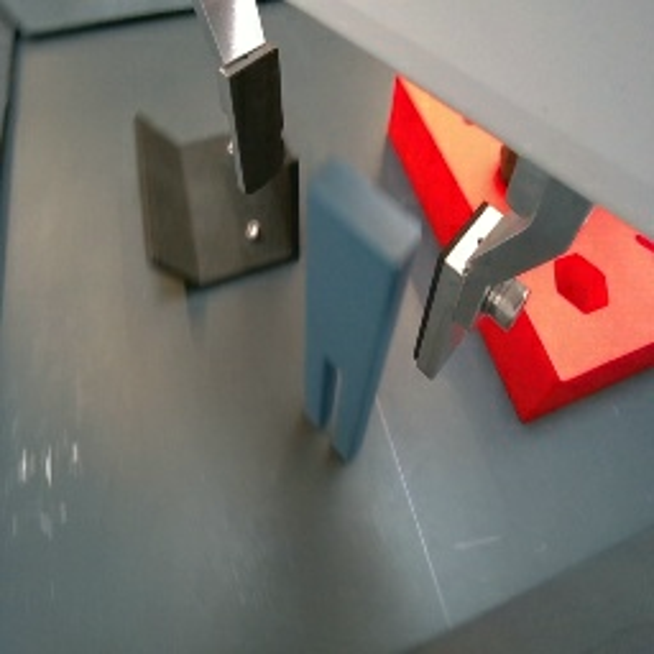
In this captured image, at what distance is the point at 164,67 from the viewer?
40.7cm

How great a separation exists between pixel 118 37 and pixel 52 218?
198 millimetres

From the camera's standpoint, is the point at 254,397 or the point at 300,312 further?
the point at 300,312

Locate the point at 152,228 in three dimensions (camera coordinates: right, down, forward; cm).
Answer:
(-11.6, -5.1, 27.4)

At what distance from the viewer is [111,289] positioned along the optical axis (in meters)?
0.30

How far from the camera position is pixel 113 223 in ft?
1.06

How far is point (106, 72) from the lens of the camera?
0.40 metres

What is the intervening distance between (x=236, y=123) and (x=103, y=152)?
267 millimetres

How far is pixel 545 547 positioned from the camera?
23.3 centimetres

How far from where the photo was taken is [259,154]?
0.546 ft

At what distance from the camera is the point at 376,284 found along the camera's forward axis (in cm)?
13.5

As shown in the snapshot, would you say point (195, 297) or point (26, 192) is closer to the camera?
point (195, 297)

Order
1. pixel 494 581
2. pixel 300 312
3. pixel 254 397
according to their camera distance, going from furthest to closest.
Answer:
pixel 300 312, pixel 254 397, pixel 494 581

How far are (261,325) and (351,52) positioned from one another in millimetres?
272

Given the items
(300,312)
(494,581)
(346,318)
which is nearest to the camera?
(346,318)

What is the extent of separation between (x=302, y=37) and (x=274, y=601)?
41.5 centimetres

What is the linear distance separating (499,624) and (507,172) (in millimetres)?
208

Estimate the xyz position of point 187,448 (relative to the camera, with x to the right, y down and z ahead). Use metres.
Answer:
(-0.083, 0.058, 0.251)

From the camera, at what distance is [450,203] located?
0.30 m

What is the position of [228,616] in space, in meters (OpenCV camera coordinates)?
(-0.049, 0.118, 0.215)

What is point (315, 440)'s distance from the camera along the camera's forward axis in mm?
255

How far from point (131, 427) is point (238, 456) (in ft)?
0.23

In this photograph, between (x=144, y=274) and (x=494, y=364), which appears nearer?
(x=494, y=364)
